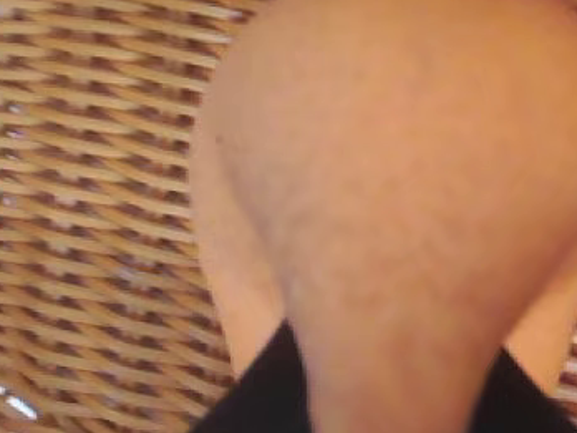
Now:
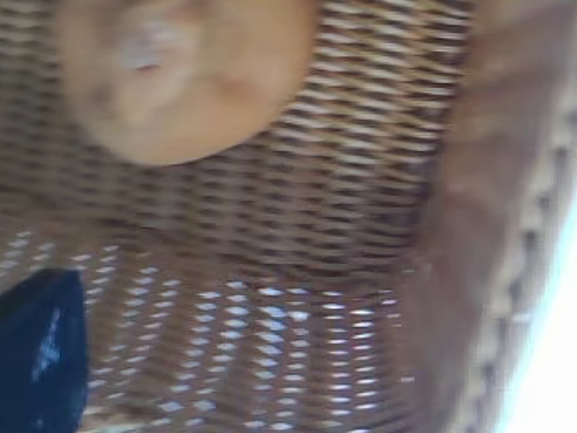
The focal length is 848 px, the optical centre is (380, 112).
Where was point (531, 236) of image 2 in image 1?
out of view
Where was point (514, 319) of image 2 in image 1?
out of view
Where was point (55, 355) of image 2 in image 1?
on the gripper
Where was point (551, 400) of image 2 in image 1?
out of view
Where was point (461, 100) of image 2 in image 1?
out of view
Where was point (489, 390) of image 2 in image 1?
out of view
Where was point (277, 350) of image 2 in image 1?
out of view
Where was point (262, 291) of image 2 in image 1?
out of view
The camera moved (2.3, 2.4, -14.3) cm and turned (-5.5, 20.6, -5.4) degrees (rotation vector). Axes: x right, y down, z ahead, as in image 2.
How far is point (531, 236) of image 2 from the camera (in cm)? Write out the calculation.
Match in image 1: out of view, so can't triangulate
Estimated depth ~ 23.2 cm
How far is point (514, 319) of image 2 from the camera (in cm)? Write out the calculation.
Match in image 1: out of view, so can't triangulate
Estimated depth ~ 23.4 cm
